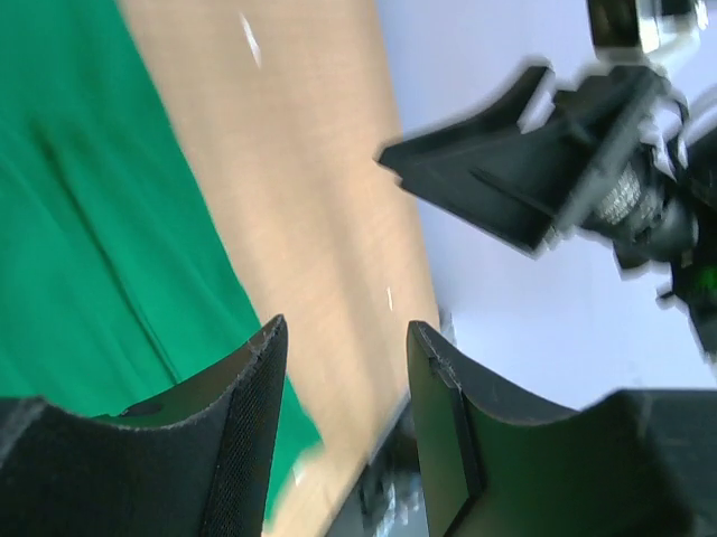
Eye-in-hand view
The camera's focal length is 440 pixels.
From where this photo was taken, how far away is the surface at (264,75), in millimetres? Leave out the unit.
428
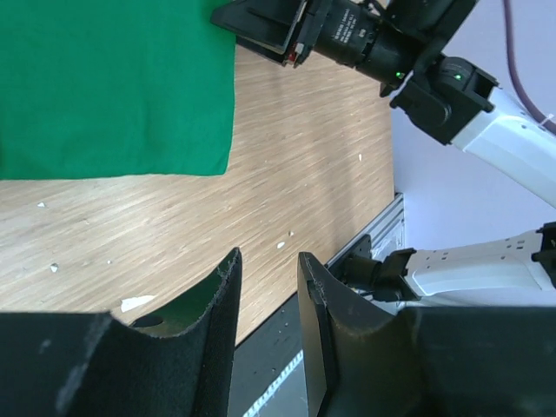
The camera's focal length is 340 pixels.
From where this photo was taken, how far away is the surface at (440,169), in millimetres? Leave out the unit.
790
